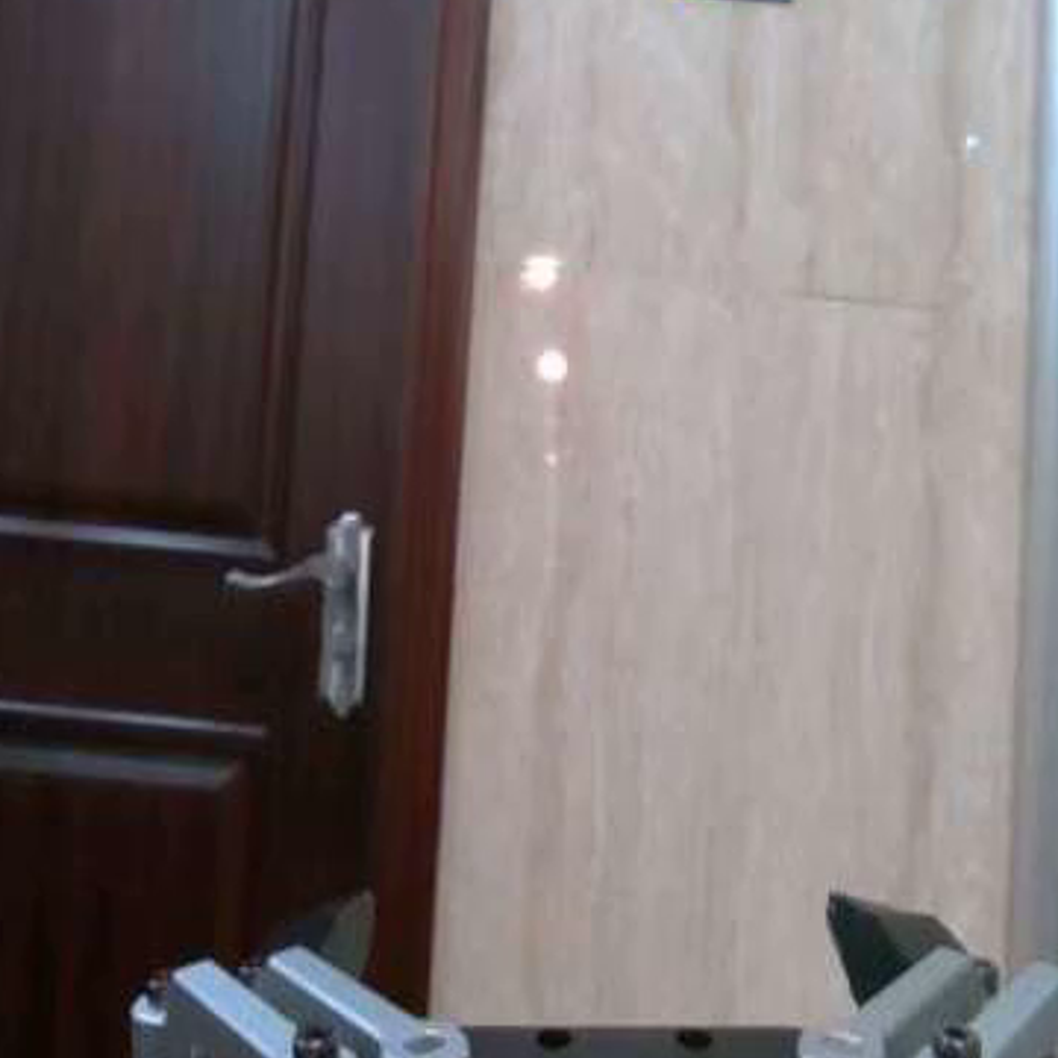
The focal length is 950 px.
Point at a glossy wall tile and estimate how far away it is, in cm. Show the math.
Pixel: (551, 315)
Opposite edges: (464, 444), (1022, 461)
Apparent size = √((1022 − 464)² + (461 − 444)²) = 558 px
Actual size ≈ 51.4 cm
Distance from the camera = focal length × actual size / apparent size = 950 × 51.4 / 558 = 87.5 cm
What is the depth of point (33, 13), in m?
1.01
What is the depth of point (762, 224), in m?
0.89
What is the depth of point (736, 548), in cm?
87.1
